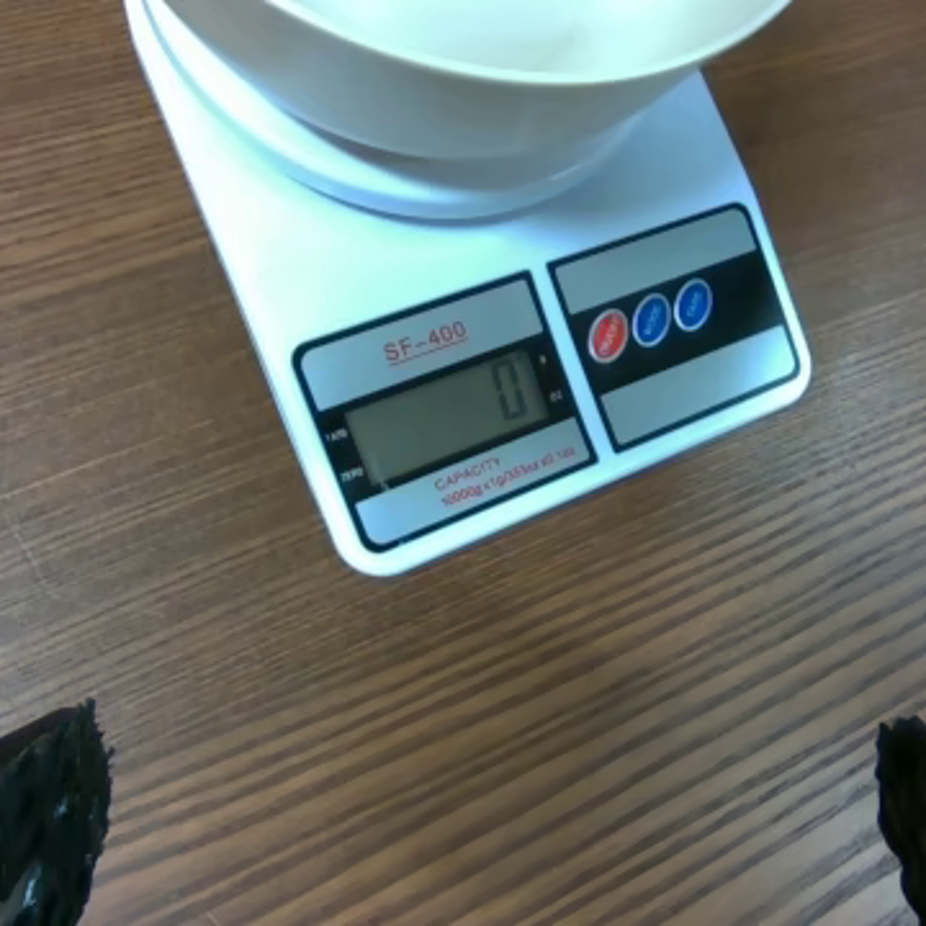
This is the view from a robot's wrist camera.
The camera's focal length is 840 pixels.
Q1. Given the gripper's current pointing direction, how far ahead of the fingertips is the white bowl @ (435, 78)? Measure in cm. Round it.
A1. approx. 8 centimetres

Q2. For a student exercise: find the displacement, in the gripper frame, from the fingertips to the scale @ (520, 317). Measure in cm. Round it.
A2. right 0 centimetres, then up 1 centimetre, then forward 15 centimetres

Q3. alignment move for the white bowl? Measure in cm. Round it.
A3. left 1 centimetre, then up 7 centimetres

